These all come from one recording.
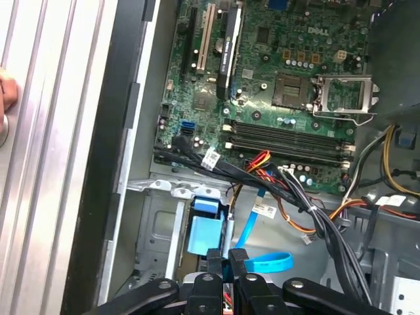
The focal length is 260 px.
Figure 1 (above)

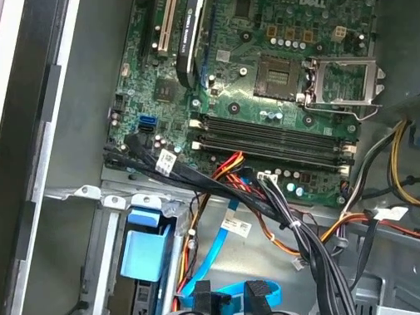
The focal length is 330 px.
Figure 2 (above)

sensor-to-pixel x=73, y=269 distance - 30 cm
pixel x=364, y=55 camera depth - 33 cm
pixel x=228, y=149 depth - 31 cm
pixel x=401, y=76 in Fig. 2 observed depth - 28 cm
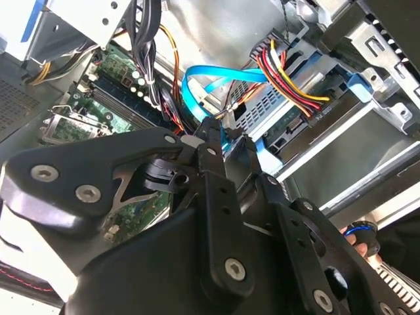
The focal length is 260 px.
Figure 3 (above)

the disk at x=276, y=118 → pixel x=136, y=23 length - 12 cm
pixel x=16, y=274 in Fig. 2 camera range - 17 cm
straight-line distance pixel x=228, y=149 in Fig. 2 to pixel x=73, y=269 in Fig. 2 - 18 cm
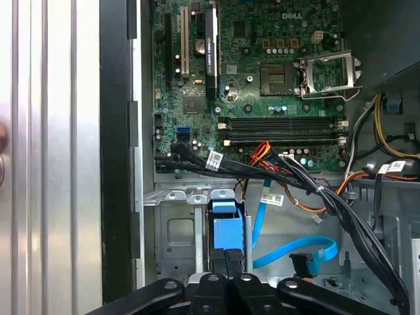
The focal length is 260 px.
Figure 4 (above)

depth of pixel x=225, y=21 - 34 cm
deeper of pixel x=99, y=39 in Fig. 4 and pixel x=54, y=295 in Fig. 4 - pixel x=54, y=295 in Fig. 4
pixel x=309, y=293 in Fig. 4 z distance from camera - 10 cm
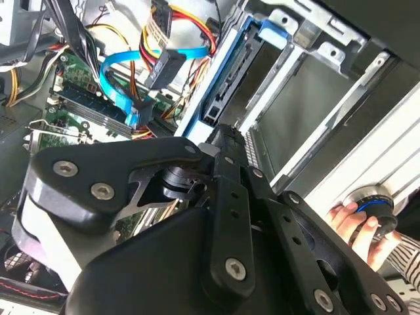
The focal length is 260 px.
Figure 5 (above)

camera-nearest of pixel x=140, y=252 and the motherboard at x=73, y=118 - pixel x=140, y=252
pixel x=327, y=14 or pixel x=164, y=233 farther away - pixel x=327, y=14
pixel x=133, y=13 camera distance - 28 cm
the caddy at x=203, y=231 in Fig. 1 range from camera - 18 cm
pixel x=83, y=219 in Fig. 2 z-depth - 31 cm
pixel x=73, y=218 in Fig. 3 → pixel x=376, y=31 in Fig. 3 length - 16 cm
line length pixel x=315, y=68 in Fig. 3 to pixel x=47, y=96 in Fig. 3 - 29 cm
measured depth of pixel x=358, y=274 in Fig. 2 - 25 cm
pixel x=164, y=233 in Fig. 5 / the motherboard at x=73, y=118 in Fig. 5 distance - 32 cm
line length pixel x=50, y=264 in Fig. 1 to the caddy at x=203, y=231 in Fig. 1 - 28 cm
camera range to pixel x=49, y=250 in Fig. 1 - 34 cm
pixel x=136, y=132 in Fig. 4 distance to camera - 18 cm
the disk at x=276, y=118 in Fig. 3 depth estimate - 19 cm
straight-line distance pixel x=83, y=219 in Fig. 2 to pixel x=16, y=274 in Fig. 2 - 14 cm
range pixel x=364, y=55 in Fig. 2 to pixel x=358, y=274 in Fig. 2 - 21 cm
